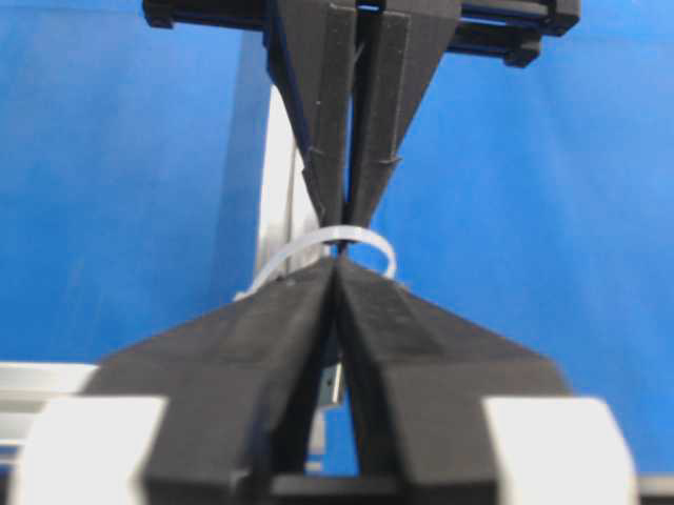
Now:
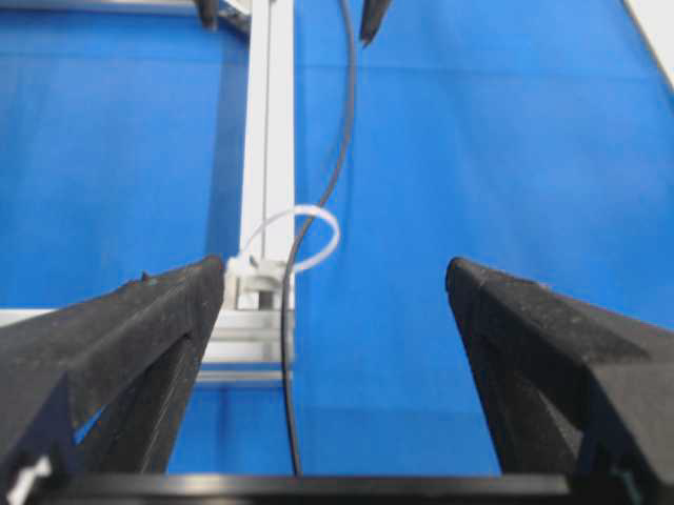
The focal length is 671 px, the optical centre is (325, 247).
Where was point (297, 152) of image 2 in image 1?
hidden
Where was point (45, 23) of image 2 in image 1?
out of view
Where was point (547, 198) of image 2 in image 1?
[671, 207]
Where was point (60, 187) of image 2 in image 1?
[24, 184]
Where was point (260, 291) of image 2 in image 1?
hidden
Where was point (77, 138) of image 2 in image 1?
[52, 118]
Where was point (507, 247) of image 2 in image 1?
[620, 276]
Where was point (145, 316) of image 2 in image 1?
on the gripper
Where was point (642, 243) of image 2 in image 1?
out of view
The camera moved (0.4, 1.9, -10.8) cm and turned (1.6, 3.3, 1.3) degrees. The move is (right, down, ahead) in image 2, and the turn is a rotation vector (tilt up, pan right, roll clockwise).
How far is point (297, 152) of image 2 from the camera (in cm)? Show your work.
Same point in image 1: hidden, so can't triangulate
Depth by eye ≈ 45.4 cm
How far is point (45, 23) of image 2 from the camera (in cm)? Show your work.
Same point in image 1: out of view, so can't triangulate
Depth by eye ≈ 50.6 cm
